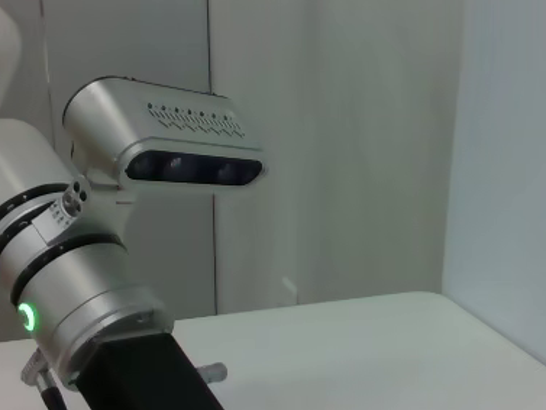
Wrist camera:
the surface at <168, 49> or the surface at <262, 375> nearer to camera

the surface at <262, 375>

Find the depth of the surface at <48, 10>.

69.3 inches

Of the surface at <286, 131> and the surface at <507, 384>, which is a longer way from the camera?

the surface at <286, 131>

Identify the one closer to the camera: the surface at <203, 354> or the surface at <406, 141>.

the surface at <203, 354>

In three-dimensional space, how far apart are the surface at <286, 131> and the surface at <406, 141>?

16.6 inches

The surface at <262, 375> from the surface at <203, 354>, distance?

2.3 inches

